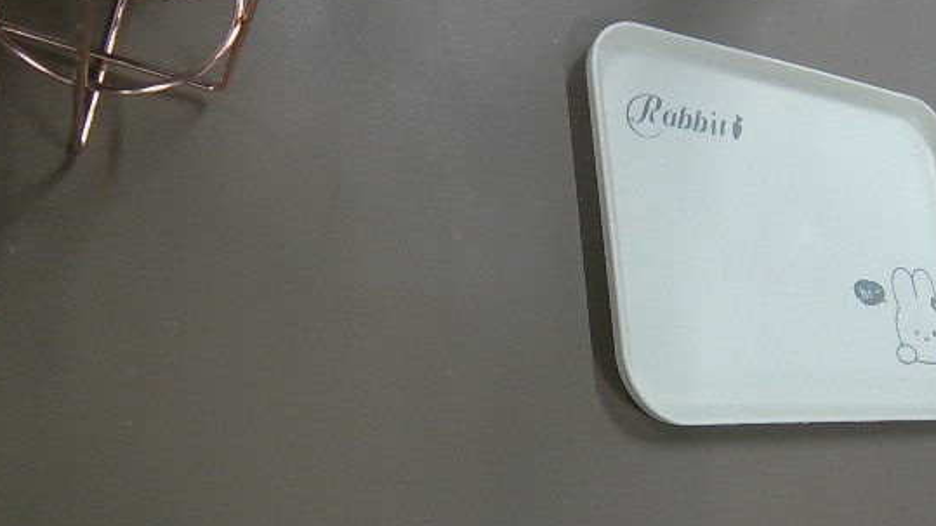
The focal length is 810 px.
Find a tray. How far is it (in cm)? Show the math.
Pixel: (794, 266)
Edge pixels: (780, 61), (815, 421)
Size in pixels = √((815 − 780)² + (421 − 61)²) = 362 px
Physical size ≈ 22.2 cm
Depth = focal length × physical size / size in pixels = 810 × 22.2 / 362 = 49.7 cm
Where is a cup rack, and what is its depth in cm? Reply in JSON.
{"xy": [84, 68], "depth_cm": 24.5}
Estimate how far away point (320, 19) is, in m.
0.372
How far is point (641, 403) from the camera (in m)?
0.389
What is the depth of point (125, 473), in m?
0.287
